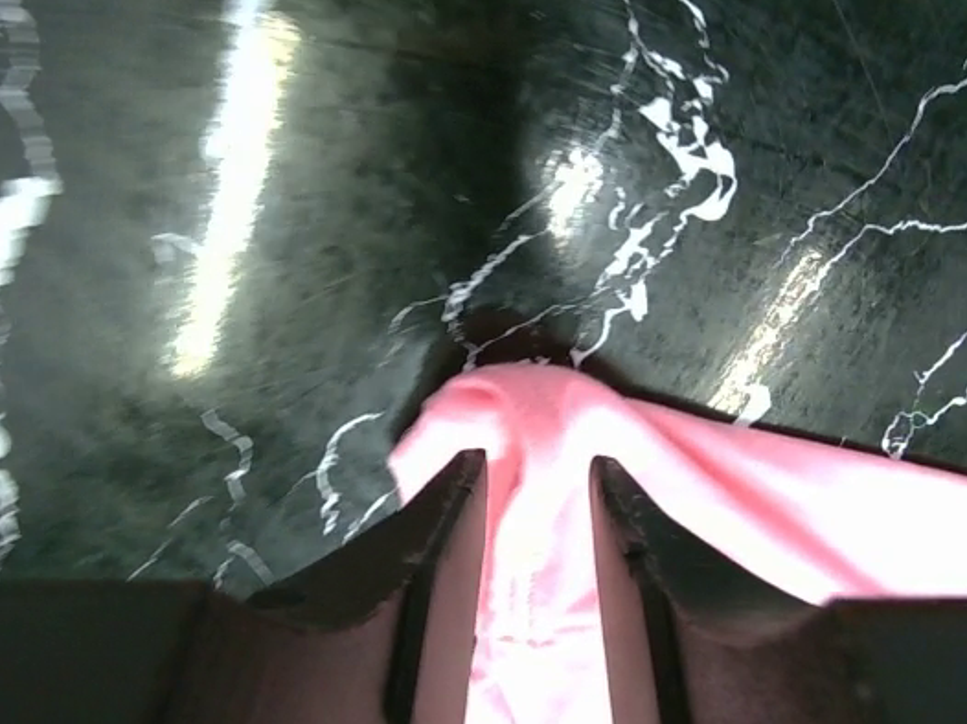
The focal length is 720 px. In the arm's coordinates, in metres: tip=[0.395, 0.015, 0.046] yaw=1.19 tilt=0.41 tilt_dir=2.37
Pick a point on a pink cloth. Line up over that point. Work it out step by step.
Pink cloth: pixel (824, 519)
Spot straight below the gripper: (523, 415)
Gap right in the image ≈ 0.086 m
Gap up in the image ≈ -0.043 m
Image right, in the arm's axes = (cos(yaw), sin(yaw)) = (cos(1.19), sin(1.19)) = (0.372, 0.928)
Image up, in the arm's axes = (-sin(yaw), cos(yaw)) = (-0.928, 0.372)
Move = gap right × image right + gap up × image up = 0.086 × (0.372, 0.928) + (-0.043) × (-0.928, 0.372) = (0.072, 0.064) m
New position = tip + move = (0.395, 0.015) + (0.072, 0.064) = (0.467, 0.079) m
Length of the move = √(0.072² + 0.064²) = 0.096 m
Lined up to begin with (within 0.02 m)? 0.096 ≥ 0.02, so no
